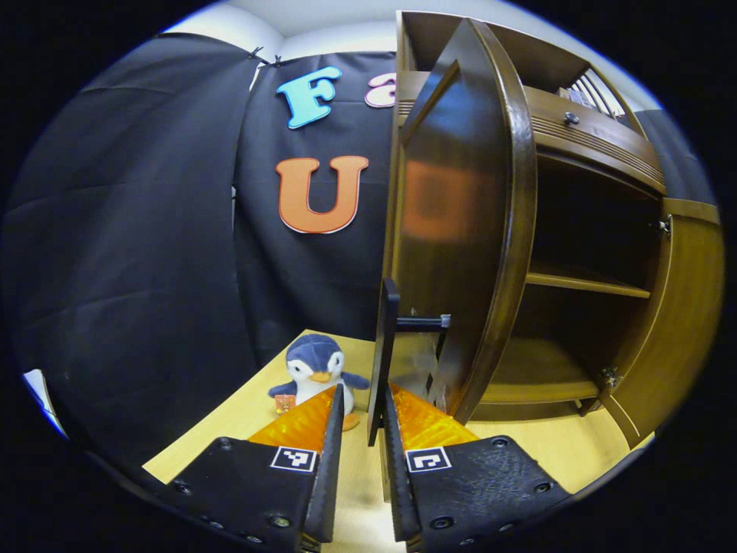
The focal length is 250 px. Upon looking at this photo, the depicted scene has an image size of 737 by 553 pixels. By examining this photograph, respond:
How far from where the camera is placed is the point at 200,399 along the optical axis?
58.4 cm

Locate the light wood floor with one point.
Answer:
[572, 453]

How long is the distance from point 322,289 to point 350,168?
448 mm

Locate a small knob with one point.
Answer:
(572, 118)

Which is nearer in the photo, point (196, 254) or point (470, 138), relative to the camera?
point (470, 138)

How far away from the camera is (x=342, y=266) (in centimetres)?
76.5

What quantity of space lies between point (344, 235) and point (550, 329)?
2.445ft

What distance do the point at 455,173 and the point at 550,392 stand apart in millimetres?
544

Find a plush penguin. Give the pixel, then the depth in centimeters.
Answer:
(315, 372), 34.3 centimeters

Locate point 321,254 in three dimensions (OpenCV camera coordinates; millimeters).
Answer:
(-149, -78, 763)

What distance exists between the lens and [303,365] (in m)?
0.34

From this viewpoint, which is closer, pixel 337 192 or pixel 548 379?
pixel 548 379

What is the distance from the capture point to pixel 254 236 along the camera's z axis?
771 mm

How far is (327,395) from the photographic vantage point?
4.64 inches

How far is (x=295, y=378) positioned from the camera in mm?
357

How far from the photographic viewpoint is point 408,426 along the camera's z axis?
3.33 inches

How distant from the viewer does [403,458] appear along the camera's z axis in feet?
0.20

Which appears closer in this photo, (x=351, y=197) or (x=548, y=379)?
(x=548, y=379)

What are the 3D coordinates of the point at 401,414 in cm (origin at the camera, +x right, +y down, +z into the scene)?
(1.5, 7.2, 9.6)

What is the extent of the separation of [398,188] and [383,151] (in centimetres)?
45.7
